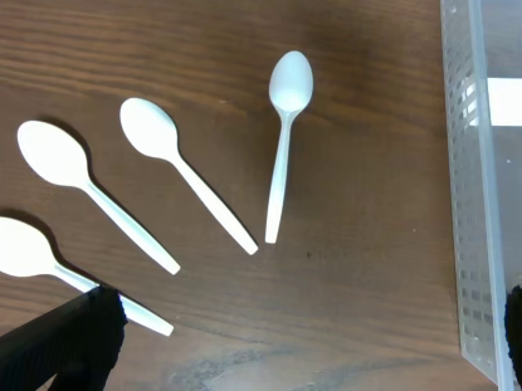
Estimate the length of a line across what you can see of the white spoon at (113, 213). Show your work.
Physical size ~ 17.2 cm
Opposite edges: (23, 123), (172, 273)
Size in the image = sqrt((172 - 23)**2 + (273 - 123)**2) = 211 px
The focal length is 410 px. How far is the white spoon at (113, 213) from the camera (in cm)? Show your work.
Depth = focal length * physical size / size in the image = 410 * 17.2 / 211 = 33.4 cm
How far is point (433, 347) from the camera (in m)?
0.316
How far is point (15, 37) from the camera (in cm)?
35.3
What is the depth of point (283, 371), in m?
0.307
